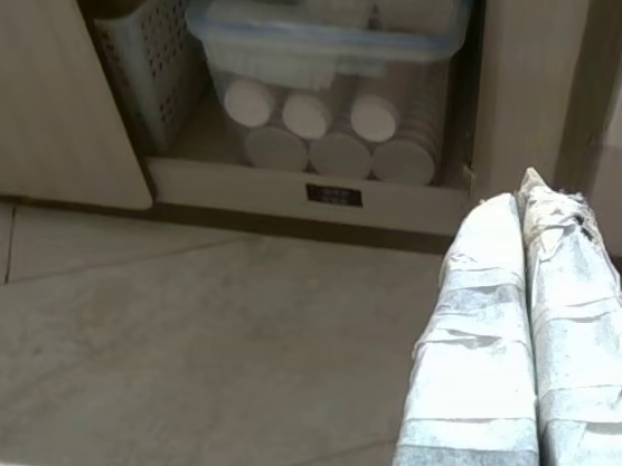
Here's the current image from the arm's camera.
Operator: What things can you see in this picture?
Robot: Clear bin, round white-ended items, basket, cabinet, dark label, tiled floor, wrapped gripper fingers.
Operator: What's the camera's distance to the spot at column 104, row 377?
Robot: 34.7 inches.
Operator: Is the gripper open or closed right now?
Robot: The gripper looks closed, with its two wrapped fingers side by side.
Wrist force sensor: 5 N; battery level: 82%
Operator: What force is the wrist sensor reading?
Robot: The wrist force sensor reads 5 N.
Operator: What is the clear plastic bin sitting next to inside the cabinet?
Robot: The clear bin is next to a white basket with holes in it.
Operator: Please report the distance between the lens and the white slotted basket seen at column 153, row 47.
Robot: 36.3 inches.
